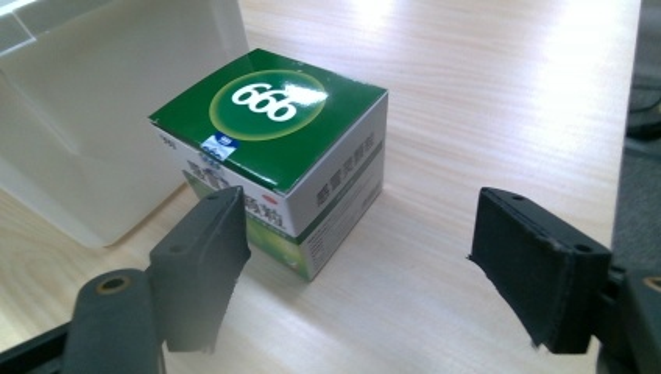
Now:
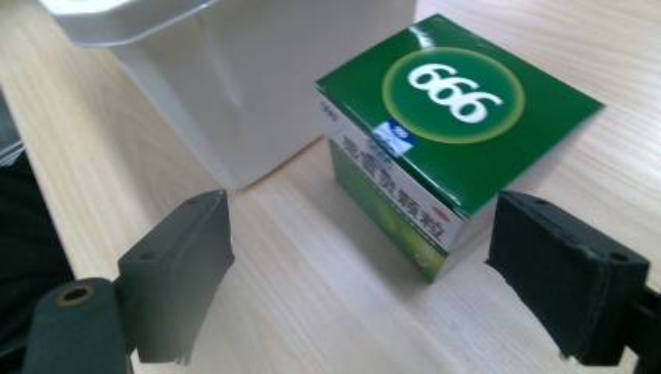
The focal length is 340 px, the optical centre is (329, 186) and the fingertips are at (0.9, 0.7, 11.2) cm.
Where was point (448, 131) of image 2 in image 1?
[265, 131]
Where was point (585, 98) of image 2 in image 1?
[373, 87]
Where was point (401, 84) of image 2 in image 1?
[226, 104]
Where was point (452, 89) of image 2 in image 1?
[268, 99]
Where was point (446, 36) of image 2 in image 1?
[263, 62]
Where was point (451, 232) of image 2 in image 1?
[285, 214]
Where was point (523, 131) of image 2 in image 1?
[326, 118]
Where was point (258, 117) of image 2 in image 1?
[105, 165]
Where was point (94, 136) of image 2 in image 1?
out of view
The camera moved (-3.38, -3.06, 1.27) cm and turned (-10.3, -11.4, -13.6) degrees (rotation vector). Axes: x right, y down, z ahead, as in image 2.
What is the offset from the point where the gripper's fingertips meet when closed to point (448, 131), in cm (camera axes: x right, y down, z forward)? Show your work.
Match in image 1: (265, 131)
Lens distortion: small
Without the rotation = (265, 131) rotated by (10.3, 11.4, 13.6) degrees = (354, 61)
Shift in x = 354 - 448 = -94 px
Pixels from centre = 354 - 329 = 25 px
Depth = (focal length * move right - pixels from centre * move ahead) / shift = (340 * (-3.38) - 25 * 1.27) / (-94) = (-1149.2 - 31.75) / (-94) = -1180.95 / (-94) = 12.6 cm
Right of the camera = (x - centre x) * depth / focal length = (448 - 329) * 12.6 / 340 = 4.4 cm
Down from the camera = (y - centre y) * depth / focal length = (131 - 186) * 12.6 / 340 = -2.0 cm
From the fingertips = (right, down, depth) - fingertips = (4.4, -2.0, 12.6) - (0.9, 0.7, 11.2) = (3.5, -2.7, 1.4) cm
Would closing now pinch that exact spot? no
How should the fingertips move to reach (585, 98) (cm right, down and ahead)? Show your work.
Match in image 1: (373, 87)
Lens distortion: small
Without the rotation = (373, 87) rotated by (10.3, 11.4, 13.6) degrees = (483, 33)
Shift in x = 483 - 585 = -102 px
Pixels from centre = 483 - 329 = 154 px
Depth = (focal length * move right - pixels from centre * move ahead) / shift = (340 * (-3.38) - 154 * 1.27) / (-102) = (-1149.2 - 195.58) / (-102) = -1344.78 / (-102) = 13.2 cm
Right of the camera = (x - centre x) * depth / focal length = (585 - 329) * 13.2 / 340 = 9.9 cm
Down from the camera = (y - centre y) * depth / focal length = (98 - 186) * 13.2 / 340 = -3.4 cm
From the fingertips = (right, down, depth) - fingertips = (9.9, -3.4, 13.2) - (0.9, 0.7, 11.2) = (9.0, -4.1, 2.0) cm
Would closing now pinch that exact spot? no
